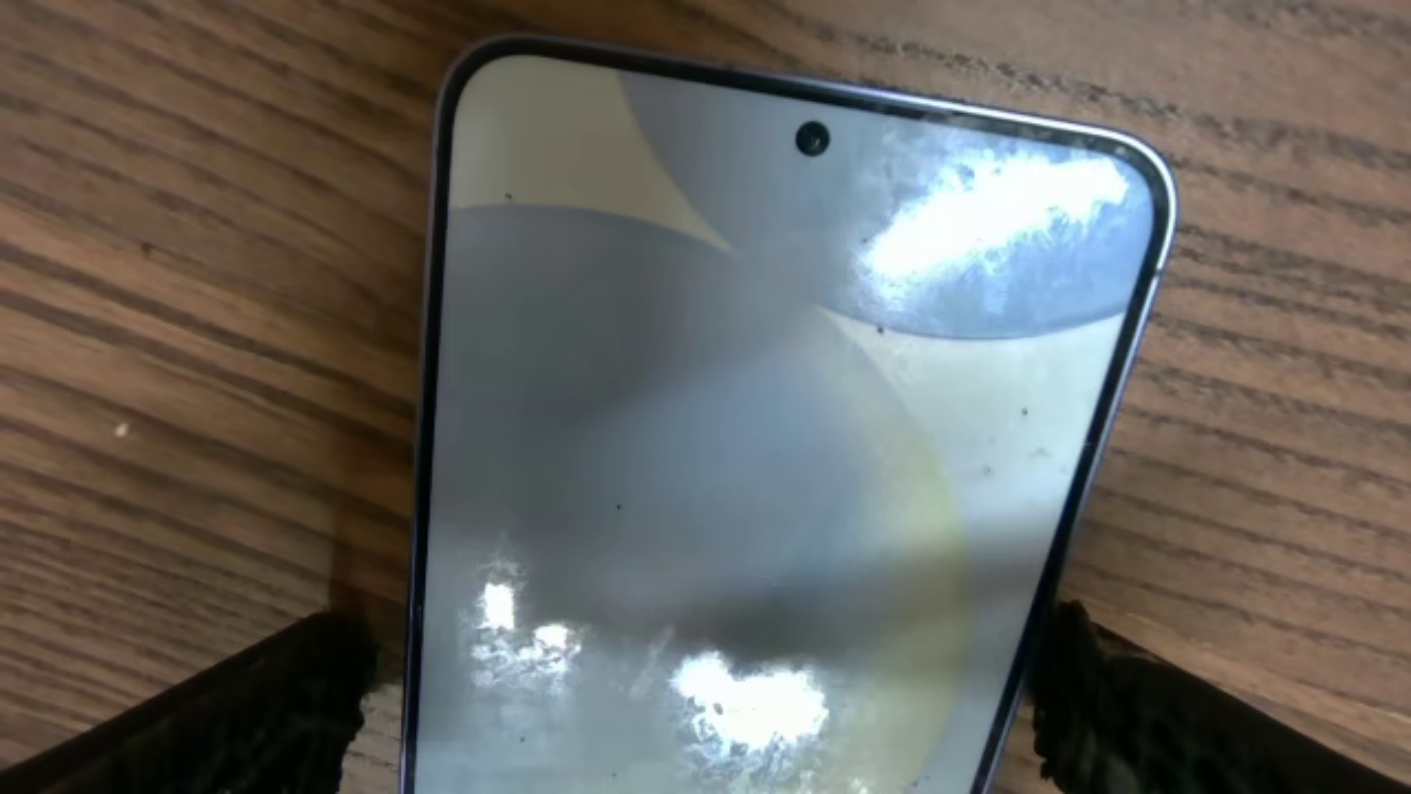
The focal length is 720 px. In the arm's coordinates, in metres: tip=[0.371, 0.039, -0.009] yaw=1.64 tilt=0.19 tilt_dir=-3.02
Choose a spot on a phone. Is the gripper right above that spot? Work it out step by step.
Phone: at (790, 285)
Spot straight below the gripper: (700, 648)
Gap right in the picture ~ 0.010 m
Gap up in the picture ~ 0.047 m
Picture right, in the arm's axes = (cos(yaw), sin(yaw)) = (cos(1.64), sin(1.64)) = (-0.069, 0.998)
Picture up, in the arm's axes = (-sin(yaw), cos(yaw)) = (-0.998, -0.069)
Move = gap right * picture right + gap up * picture up = 0.010 * (-0.069, 0.998) + 0.047 * (-0.998, -0.069) = (-0.048, 0.007) m
New position = tip + move = (0.371, 0.039) + (-0.048, 0.007) = (0.323, 0.046) m
Length of the move = sqrt((-0.048)**2 + 0.007**2) = 0.049 m
Lined up (within 0.02 m)? 0.049 >= 0.02, so no
